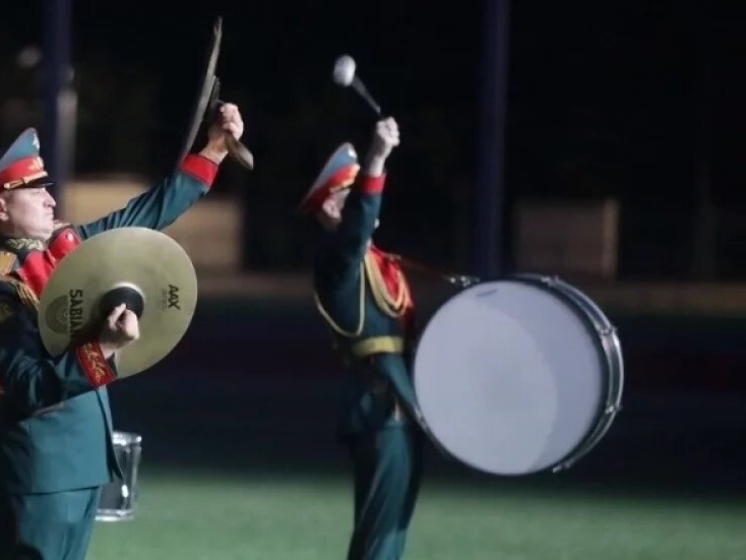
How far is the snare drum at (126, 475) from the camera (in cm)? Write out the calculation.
Endpoints: (131, 432), (113, 522)
Actual span ≈ 31.1 cm
Apparent span = √((131 − 113)² + (522 − 432)²) = 92 px
Focal length ≈ 5170 px
Distance = focal length × actual span ÷ apparent span = 5170 × 31.1 ÷ 92 = 1747.7 cm
